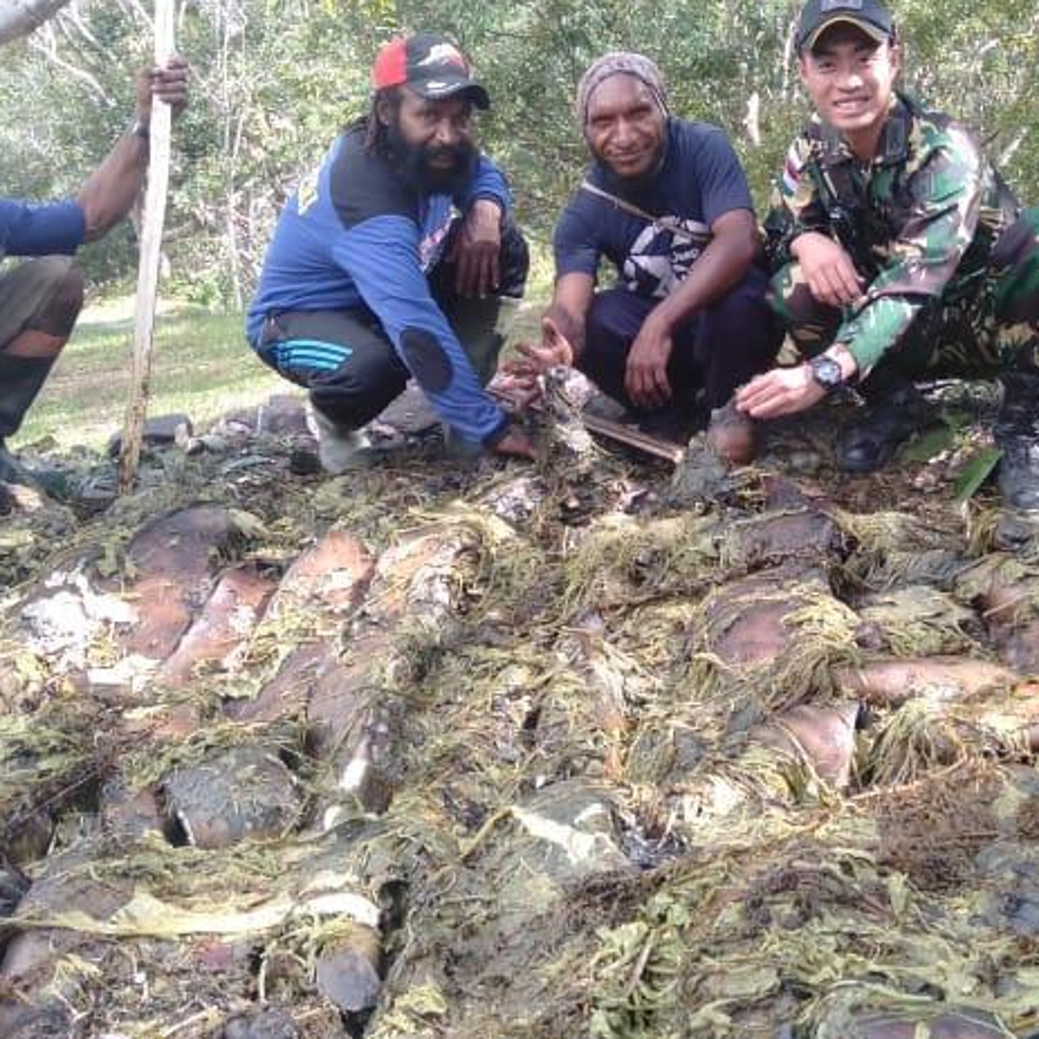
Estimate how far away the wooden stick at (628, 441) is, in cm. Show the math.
Endpoints: (582, 420), (684, 455)
Actual size ≈ 30.7 cm
Apparent size = sqrt((684 - 582)^2 + (455 - 420)^2) = 108 px
Focal length ≈ 1540 px
Depth = focal length * actual size / apparent size = 1540 * 30.7 / 108 = 437.8 cm
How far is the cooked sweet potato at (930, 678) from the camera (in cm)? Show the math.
Endpoints: (844, 684), (1018, 676)
Actual size ≈ 33.3 cm
Apparent size = sqrt((1018 - 844)^2 + (684 - 676)^2) = 174 px
Depth = focal length * actual size / apparent size = 1540 * 33.3 / 174 = 294.7 cm
